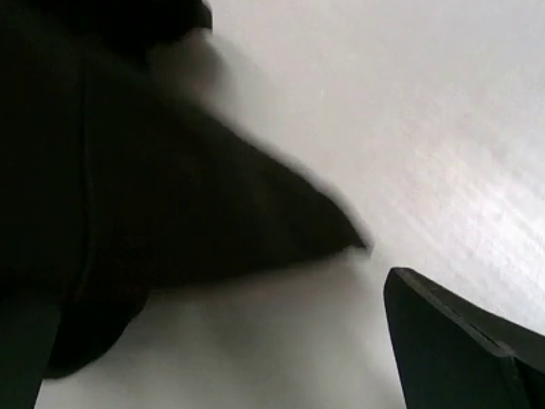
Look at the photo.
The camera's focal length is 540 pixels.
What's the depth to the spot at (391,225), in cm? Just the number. 26.8
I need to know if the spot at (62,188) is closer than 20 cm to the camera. Yes
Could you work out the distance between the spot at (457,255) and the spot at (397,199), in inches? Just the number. 1.6
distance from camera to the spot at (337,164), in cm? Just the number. 28.7
